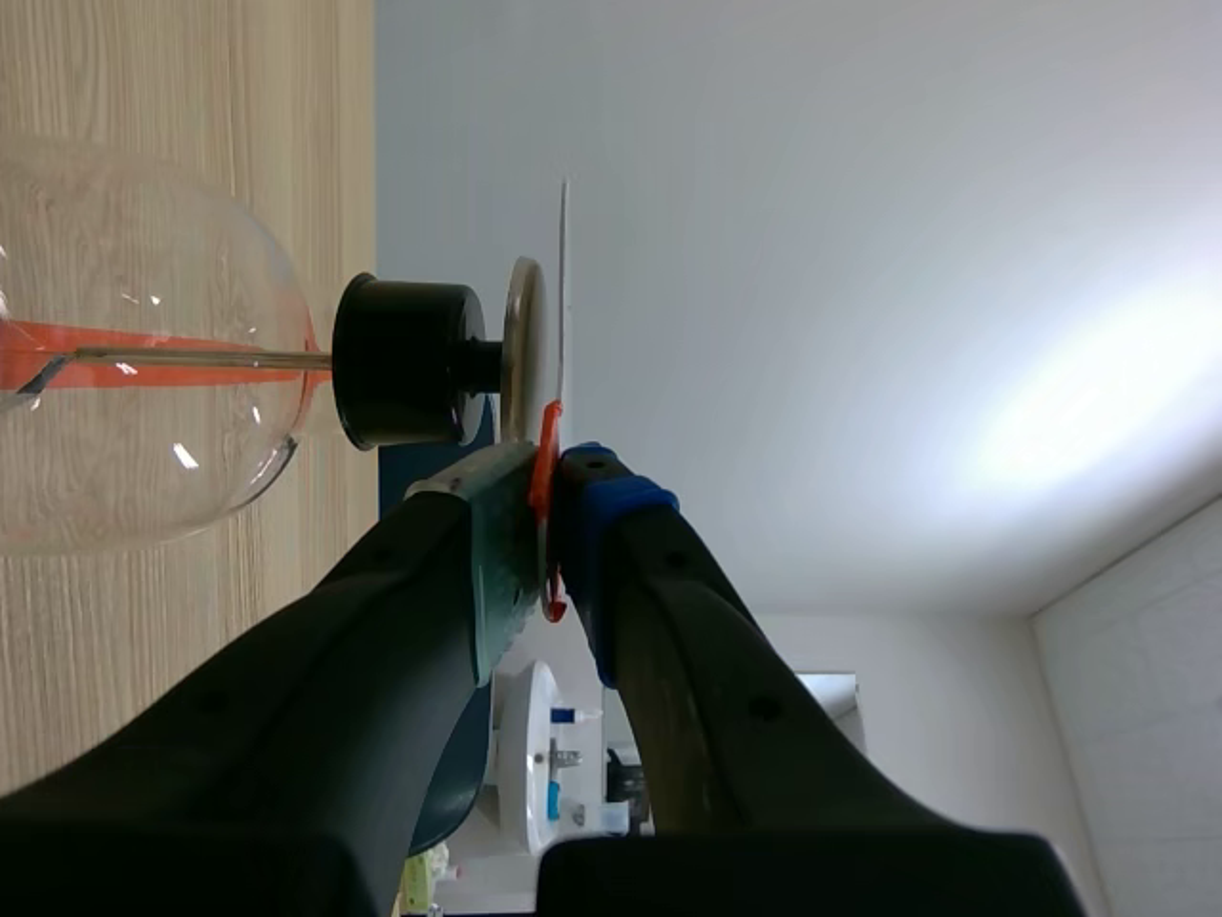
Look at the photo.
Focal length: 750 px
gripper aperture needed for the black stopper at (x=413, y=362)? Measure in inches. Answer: 1.3 inches.
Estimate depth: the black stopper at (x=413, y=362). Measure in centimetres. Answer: 15.4 centimetres.
